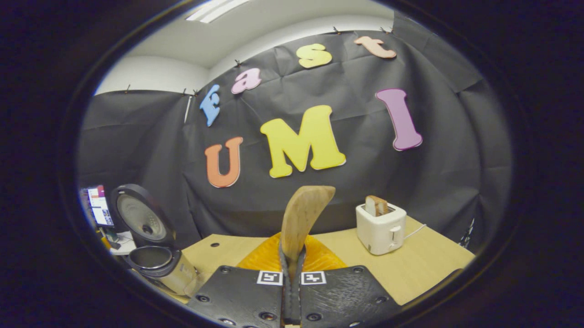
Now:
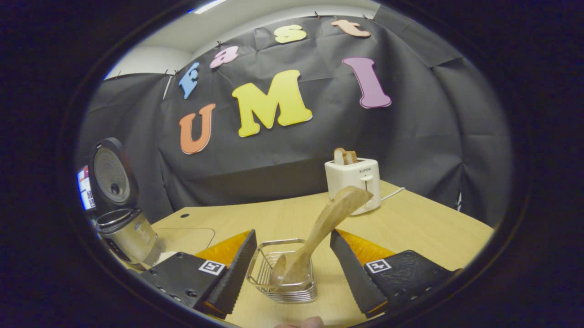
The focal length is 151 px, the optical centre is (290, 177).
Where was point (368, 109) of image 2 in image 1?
[400, 151]
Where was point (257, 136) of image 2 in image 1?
[289, 178]
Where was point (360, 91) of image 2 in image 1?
[393, 131]
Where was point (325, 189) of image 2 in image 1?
[353, 226]
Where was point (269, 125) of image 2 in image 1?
[302, 169]
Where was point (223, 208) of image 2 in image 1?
[254, 243]
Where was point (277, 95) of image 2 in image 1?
[309, 136]
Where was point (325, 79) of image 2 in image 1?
[358, 116]
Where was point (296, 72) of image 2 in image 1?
[328, 108]
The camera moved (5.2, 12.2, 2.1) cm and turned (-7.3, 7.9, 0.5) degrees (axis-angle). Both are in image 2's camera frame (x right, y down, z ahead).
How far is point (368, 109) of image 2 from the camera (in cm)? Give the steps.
Same point in image 1: (400, 151)
Lens distortion: too large to triangulate
Depth ≈ 49.4 cm
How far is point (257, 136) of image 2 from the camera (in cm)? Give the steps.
Same point in image 1: (289, 178)
Lens distortion: too large to triangulate
Depth ≈ 62.6 cm
